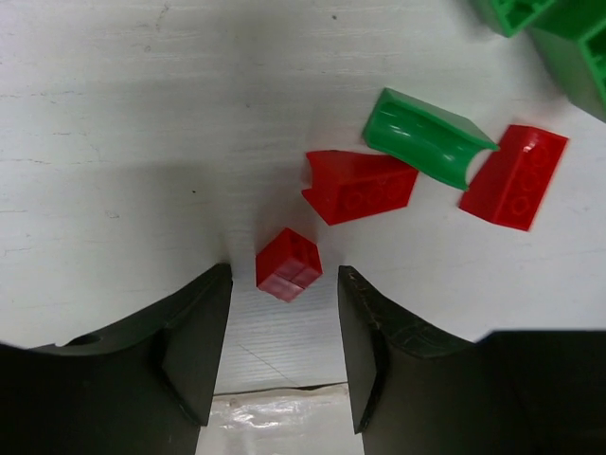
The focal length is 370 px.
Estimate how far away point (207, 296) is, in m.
0.114
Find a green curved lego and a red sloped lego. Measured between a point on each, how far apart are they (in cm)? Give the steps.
Green curved lego: pixel (426, 137), depth ≈ 10.8 cm
Red sloped lego: pixel (360, 187), depth ≈ 11.3 cm
Offset in the image plane ≈ 2.3 cm
Depth offset = 11.3 − 10.8 = 0.5 cm
Distance = √(offset in the image plane² + depth offset²) = √(2.3² + 0.5²) = 2.4 cm
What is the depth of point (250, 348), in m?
0.186
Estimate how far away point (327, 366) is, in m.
0.204
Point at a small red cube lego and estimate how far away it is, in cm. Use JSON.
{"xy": [289, 263], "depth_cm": 13.0}
